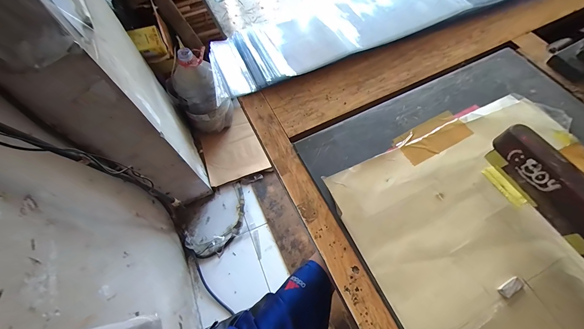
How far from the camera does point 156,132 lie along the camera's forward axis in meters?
0.788

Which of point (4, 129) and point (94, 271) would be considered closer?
point (4, 129)

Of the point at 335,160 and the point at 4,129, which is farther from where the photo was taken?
the point at 4,129

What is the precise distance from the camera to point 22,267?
432 millimetres

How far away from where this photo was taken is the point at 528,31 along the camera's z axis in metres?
0.432

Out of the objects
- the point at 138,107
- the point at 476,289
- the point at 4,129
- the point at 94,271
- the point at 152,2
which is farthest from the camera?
the point at 152,2

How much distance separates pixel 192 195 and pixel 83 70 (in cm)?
73.3

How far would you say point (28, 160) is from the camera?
47.7 cm

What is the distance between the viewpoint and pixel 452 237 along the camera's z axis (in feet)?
0.934

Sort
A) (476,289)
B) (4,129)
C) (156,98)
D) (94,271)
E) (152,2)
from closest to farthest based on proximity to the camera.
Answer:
(476,289), (4,129), (94,271), (156,98), (152,2)

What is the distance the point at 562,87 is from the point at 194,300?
122.1 centimetres

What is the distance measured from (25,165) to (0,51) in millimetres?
199

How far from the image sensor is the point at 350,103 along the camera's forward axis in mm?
382

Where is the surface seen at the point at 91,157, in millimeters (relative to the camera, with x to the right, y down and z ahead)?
(-436, -16, 552)

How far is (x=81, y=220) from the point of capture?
0.604 m

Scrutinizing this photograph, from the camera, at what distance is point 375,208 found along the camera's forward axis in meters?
0.301

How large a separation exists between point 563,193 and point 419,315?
0.582 feet

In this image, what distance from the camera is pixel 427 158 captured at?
0.327 metres

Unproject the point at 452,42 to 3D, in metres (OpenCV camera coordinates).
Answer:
(0.268, -0.203, 0.426)

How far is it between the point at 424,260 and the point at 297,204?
15.2cm

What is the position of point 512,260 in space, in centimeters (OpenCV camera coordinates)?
(23.5, 10.2, 27.1)

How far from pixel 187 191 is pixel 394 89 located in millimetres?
1013
